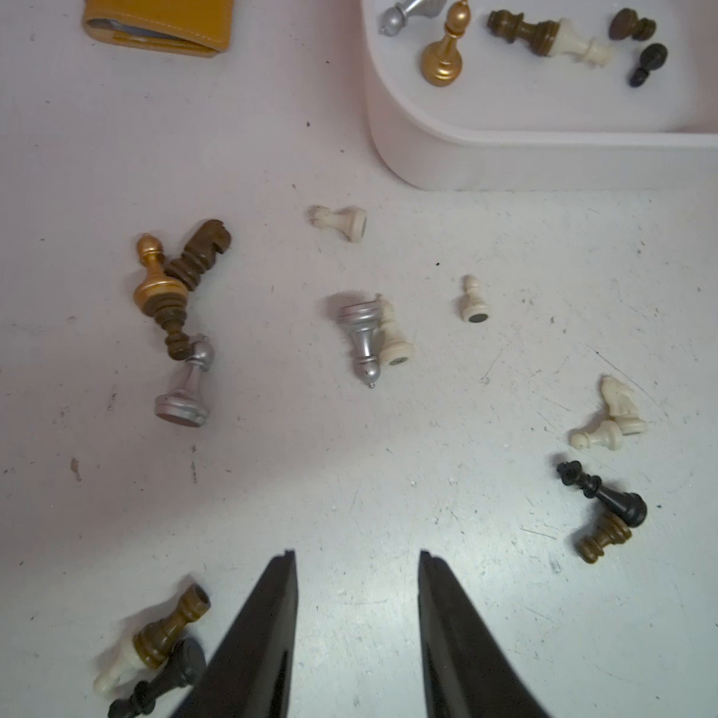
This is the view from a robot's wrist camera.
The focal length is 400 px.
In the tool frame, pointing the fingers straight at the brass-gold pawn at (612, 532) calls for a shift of 136 millimetres right and 86 millimetres down.
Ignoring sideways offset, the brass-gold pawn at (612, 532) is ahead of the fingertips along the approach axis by 86 millimetres.
